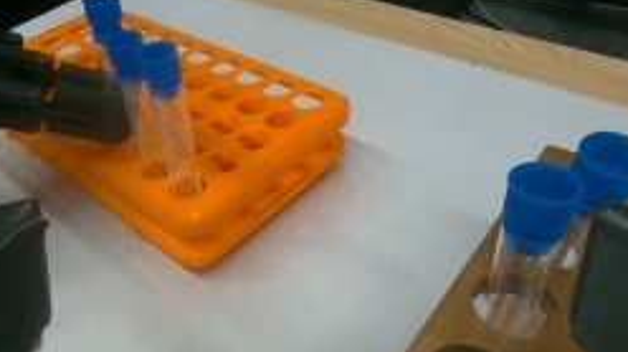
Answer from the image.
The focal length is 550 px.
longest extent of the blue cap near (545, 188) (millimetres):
21
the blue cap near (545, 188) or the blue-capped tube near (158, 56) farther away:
blue-capped tube
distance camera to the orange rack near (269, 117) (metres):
0.297
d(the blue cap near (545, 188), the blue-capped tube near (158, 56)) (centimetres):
14.7
